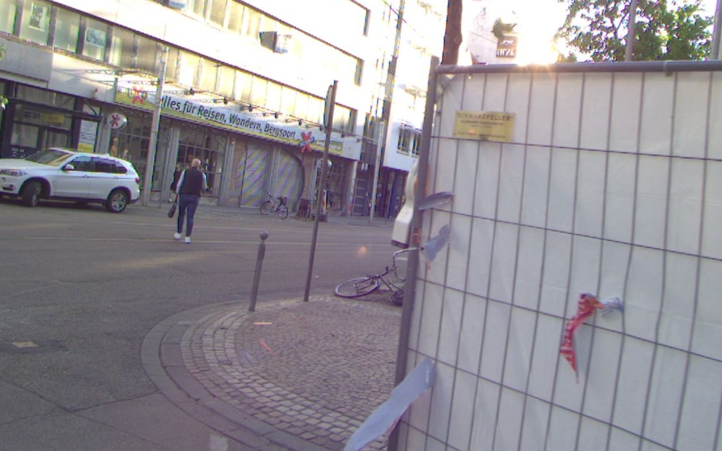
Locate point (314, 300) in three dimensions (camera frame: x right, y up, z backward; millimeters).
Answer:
(-648, -1008, -9885)

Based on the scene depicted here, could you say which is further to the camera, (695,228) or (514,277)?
(514,277)

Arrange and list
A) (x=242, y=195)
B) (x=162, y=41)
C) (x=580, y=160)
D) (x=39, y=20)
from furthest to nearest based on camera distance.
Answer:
(x=242, y=195)
(x=162, y=41)
(x=39, y=20)
(x=580, y=160)

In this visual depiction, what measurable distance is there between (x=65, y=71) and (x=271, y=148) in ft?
44.1

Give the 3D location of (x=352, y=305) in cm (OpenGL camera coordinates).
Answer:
(-11, -106, -978)

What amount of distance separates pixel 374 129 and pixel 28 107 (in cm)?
2551

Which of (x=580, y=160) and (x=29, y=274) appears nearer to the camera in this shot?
(x=580, y=160)

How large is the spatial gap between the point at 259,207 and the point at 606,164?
3649 centimetres

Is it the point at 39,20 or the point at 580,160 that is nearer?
the point at 580,160

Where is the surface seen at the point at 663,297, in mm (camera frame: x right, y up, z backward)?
(890, -206, -2001)

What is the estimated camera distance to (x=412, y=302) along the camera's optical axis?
397 inches

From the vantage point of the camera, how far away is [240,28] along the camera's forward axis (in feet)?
115

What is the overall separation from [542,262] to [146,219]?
20111 mm

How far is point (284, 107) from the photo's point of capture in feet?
126

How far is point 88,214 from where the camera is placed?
20.9m

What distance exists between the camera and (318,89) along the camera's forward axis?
39844mm

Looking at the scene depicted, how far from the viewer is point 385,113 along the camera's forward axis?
47.9m

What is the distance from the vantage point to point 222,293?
382 inches

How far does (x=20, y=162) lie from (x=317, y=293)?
14110 millimetres

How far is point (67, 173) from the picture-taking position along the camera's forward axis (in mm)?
21278

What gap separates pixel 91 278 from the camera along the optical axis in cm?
936

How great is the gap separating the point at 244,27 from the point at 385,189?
19.9m

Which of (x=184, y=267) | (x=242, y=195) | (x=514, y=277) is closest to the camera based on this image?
(x=514, y=277)
